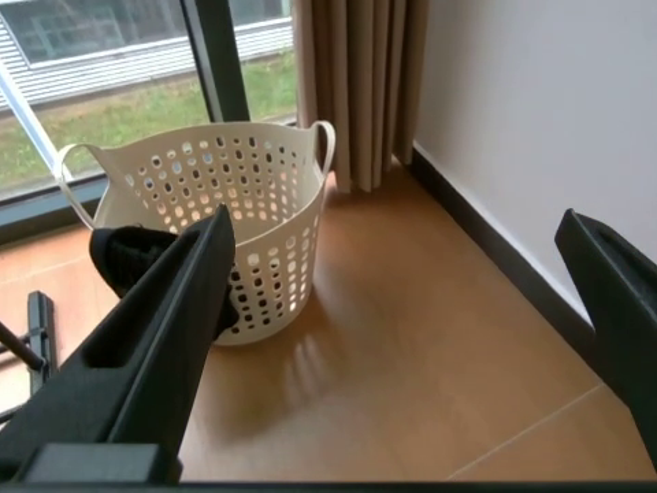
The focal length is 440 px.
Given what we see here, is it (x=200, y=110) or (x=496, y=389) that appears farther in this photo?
(x=200, y=110)

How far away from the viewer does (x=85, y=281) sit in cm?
106.1

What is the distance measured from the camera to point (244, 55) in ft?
3.652

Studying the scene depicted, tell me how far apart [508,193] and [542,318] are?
29.3 cm

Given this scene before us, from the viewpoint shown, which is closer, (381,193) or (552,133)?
(552,133)

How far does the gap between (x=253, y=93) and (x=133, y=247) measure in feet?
2.225

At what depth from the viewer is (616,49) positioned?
25.93 inches

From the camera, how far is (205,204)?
1.016 metres

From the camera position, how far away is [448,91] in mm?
1054

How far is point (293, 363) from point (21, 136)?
0.811 meters

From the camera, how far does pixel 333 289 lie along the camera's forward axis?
3.420ft

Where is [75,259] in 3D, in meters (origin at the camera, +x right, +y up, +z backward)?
(-0.602, -0.031, -1.106)

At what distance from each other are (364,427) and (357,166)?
26.29 inches

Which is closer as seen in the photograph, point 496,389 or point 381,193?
point 496,389

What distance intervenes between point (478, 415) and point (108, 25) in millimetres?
1113

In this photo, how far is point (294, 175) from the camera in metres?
0.947

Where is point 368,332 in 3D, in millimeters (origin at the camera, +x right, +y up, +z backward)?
(89, -186, -960)

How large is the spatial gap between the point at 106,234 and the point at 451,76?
807mm

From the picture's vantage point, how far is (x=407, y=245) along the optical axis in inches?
44.67

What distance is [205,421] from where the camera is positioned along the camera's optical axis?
0.835 metres

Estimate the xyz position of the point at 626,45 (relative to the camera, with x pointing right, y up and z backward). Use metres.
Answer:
(0.460, 0.310, -0.644)
